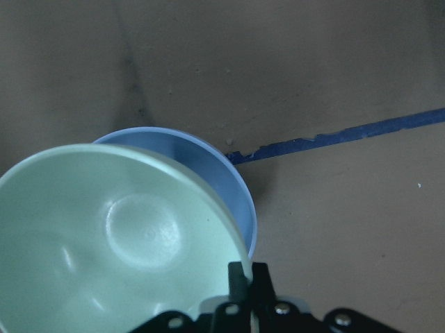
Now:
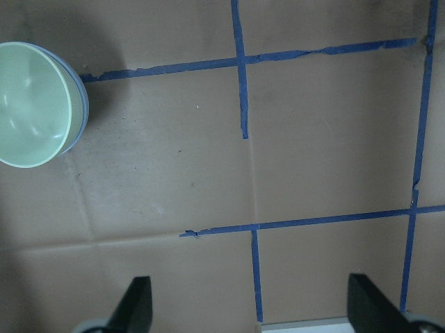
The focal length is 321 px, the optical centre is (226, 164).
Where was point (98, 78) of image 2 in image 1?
[251, 156]
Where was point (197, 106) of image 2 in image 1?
[418, 185]
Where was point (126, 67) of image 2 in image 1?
[297, 135]
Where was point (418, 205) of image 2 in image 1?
out of view
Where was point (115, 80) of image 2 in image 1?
[278, 158]
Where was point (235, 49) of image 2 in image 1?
out of view
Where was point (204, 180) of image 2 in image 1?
[420, 296]
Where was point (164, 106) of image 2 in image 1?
[360, 190]
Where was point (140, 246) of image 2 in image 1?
out of view
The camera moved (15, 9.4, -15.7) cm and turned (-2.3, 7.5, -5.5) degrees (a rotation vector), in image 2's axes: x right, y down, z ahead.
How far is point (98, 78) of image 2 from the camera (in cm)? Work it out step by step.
Match in image 1: (251, 156)
Lens distortion: small
Without the rotation = (251, 156) rotated by (2.3, -7.5, 5.5) degrees = (210, 144)
Parallax in x = 210 - 98 = 112 px
Pixels from centre = 210 - 226 = -16 px
Depth = (focal length · move right - pixels from centre · move ahead) / parallax = (321 · 15 - (-16) · (-15.7)) / 112 = (4815 - 251.2) / 112 = 4563.8 / 112 = 40.7 cm
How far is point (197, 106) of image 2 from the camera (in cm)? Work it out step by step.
Match in image 1: (418, 185)
Lens distortion: small
Without the rotation = (418, 185) rotated by (2.3, -7.5, 5.5) degrees = (362, 186)
Parallax in x = 362 - 197 = 165 px
Pixels from centre = 362 - 226 = 136 px
Depth = (focal length · move right - pixels from centre · move ahead) / parallax = (321 · 15 - 136 · (-15.7)) / 165 = (4815 - (-2135.2)) / 165 = 6950.2 / 165 = 42.1 cm
